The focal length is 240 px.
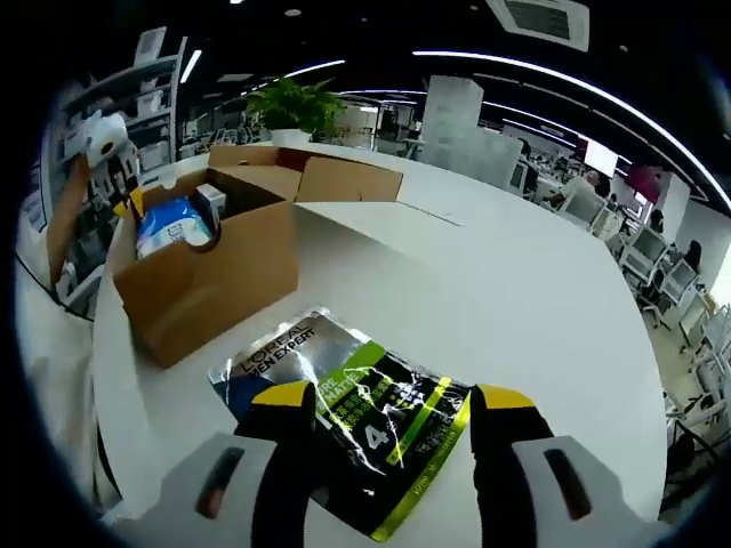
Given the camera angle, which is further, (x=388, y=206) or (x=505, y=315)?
(x=388, y=206)

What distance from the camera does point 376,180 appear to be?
236 millimetres

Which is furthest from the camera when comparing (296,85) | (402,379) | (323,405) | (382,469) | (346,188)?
(296,85)

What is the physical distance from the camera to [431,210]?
0.47 m

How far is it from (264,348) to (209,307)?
0.176 ft

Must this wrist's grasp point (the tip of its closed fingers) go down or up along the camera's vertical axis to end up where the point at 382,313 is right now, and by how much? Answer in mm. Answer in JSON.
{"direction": "up", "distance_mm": 23}

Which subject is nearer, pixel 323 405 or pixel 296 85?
pixel 323 405

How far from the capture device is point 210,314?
0.15 m

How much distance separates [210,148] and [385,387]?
439mm

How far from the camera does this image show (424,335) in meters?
0.20

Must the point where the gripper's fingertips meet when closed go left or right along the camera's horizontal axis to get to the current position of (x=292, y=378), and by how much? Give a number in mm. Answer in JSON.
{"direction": "left", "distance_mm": 74}

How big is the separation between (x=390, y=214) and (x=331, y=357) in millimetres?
312

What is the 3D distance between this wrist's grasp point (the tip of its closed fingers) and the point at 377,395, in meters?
0.03

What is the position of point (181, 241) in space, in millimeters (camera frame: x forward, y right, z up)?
(109, -128, 23)

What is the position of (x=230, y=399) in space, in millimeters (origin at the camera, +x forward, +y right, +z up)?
(123, -106, -82)

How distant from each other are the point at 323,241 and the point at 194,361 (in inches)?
8.53

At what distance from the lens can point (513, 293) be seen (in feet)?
0.89

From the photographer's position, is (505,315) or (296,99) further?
(296,99)

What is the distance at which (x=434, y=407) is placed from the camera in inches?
5.61

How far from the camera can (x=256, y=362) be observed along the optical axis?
14.7 cm

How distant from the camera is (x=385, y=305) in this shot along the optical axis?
0.23 metres

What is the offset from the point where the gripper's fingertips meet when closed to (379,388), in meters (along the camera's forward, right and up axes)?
(0.022, -0.015, -0.019)

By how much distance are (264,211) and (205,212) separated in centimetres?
20.3

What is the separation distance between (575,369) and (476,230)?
12.18 inches

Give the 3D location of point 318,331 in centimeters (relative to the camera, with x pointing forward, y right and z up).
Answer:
(18.0, -5.3, -4.2)

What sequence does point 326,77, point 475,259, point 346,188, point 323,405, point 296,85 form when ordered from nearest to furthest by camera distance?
point 323,405 < point 346,188 < point 475,259 < point 296,85 < point 326,77

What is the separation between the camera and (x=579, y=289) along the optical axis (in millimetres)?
313
